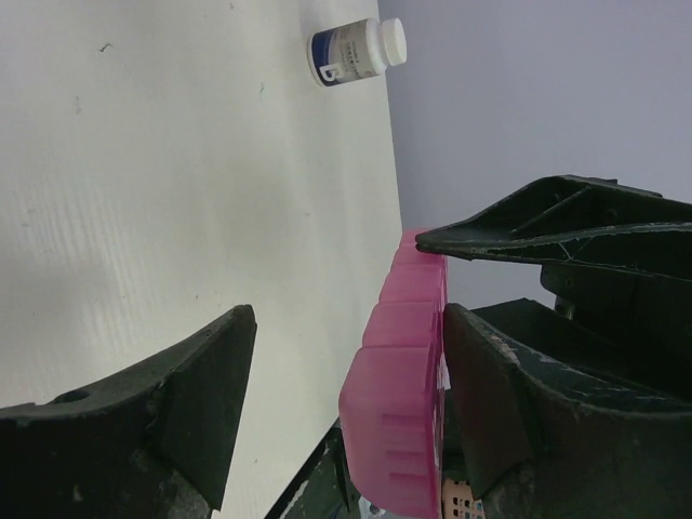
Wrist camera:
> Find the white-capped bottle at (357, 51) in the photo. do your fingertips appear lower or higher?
The fingertips are lower in the photo.
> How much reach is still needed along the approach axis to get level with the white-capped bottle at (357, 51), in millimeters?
That'd be 311 mm.
